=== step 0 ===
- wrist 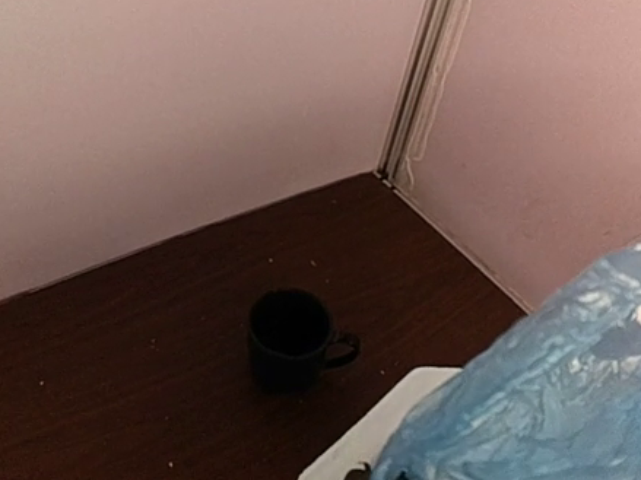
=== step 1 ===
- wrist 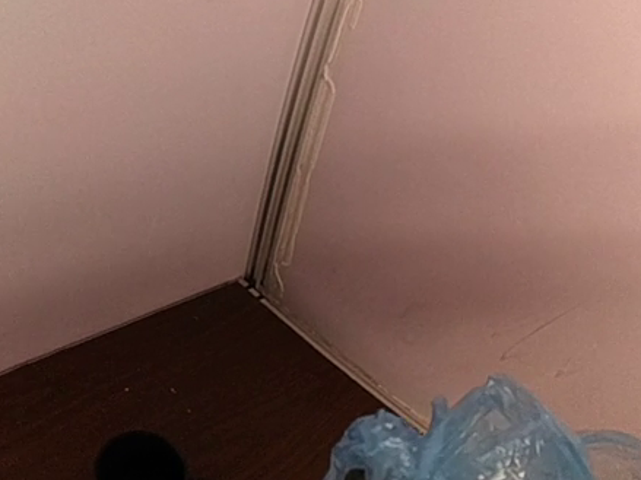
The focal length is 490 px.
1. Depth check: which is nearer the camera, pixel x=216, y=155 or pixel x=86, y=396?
Pixel x=86, y=396, it seems.
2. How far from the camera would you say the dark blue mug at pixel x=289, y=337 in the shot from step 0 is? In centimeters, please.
It's 55.5 centimetres away.
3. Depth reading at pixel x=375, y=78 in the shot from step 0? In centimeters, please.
Depth: 72.5 centimetres.
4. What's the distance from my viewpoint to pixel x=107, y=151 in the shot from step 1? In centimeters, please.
Pixel x=107, y=151 in the shot from step 1 sits about 50.9 centimetres away.
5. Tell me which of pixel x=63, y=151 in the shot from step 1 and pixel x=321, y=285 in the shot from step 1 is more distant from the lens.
I'd go with pixel x=321, y=285 in the shot from step 1.
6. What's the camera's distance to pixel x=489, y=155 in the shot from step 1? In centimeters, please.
It's roughly 53.4 centimetres from the lens.
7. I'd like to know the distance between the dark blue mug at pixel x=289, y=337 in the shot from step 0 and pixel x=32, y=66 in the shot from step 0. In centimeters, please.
Somewhere around 40.4 centimetres.
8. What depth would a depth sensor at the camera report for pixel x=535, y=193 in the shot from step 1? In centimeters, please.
About 50.9 centimetres from the camera.
